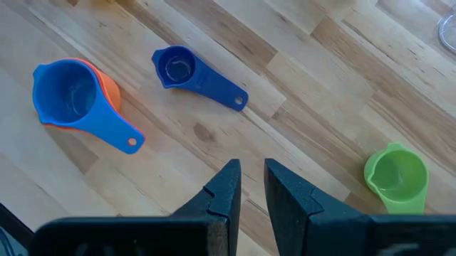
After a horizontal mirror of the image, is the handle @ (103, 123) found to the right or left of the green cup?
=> Right.
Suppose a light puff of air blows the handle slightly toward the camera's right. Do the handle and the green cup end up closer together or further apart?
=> Closer together.
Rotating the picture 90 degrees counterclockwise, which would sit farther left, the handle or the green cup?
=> The handle.
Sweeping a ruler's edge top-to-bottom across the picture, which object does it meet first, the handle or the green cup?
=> The handle.
